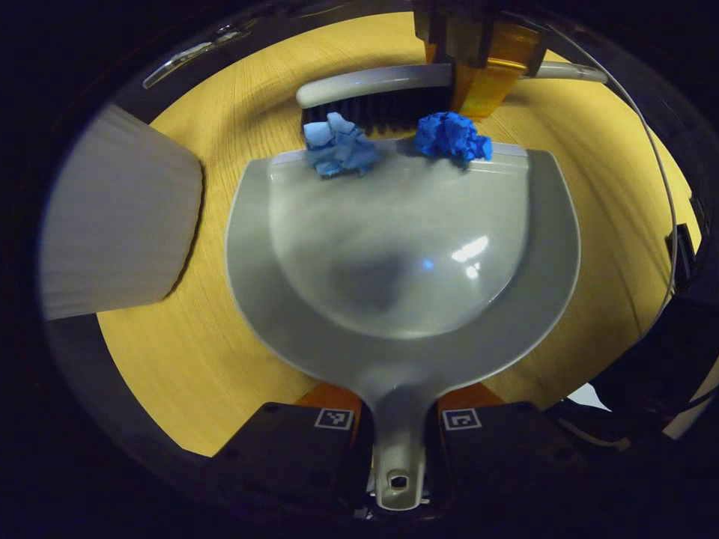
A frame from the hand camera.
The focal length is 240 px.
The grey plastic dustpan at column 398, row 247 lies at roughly 14.0 centimeters from the camera.
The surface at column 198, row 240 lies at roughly 17.5 centimeters from the camera.
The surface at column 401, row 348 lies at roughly 12.6 centimeters from the camera.
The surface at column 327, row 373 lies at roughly 11.0 centimeters from the camera.
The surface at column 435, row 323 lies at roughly 13.2 centimeters from the camera.
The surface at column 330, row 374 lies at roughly 10.9 centimeters from the camera.
